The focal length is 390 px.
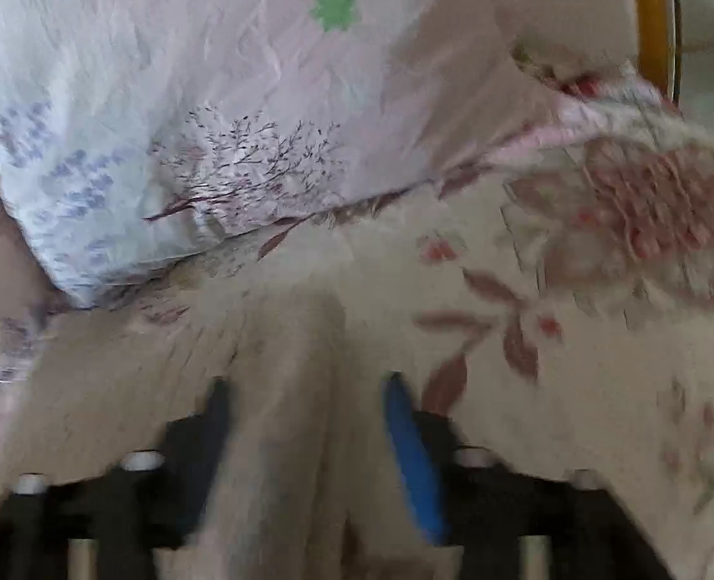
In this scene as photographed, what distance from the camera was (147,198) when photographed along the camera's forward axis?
22.5 cm

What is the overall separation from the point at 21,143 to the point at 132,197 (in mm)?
101

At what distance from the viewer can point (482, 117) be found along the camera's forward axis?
0.759 feet

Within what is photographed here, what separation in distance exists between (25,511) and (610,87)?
42.5 centimetres

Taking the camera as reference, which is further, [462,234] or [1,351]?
[1,351]

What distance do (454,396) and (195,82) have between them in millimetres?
204

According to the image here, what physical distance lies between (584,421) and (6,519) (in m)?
0.194

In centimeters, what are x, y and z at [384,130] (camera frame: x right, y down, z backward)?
(1.7, -9.0, -21.1)

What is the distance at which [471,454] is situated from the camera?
86 millimetres

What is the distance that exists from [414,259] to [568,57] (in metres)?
0.263

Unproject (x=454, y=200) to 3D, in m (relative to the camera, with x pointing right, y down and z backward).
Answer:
(0.063, -0.056, -0.243)

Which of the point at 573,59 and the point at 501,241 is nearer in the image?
the point at 501,241

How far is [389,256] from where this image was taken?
0.762 feet

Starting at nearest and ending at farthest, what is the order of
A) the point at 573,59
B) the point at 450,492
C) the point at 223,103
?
the point at 450,492 → the point at 223,103 → the point at 573,59

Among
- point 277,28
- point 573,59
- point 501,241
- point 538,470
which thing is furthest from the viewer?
point 573,59

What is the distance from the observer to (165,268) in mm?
282

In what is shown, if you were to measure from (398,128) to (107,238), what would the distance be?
21.2 centimetres

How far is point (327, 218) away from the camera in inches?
10.61

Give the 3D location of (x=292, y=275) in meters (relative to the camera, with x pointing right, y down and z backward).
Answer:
(-0.041, -0.009, -0.248)

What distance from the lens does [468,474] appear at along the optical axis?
0.079 metres

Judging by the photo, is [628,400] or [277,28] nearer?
[628,400]

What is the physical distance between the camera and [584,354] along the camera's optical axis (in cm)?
15.9

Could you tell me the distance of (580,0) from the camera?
25.7 centimetres
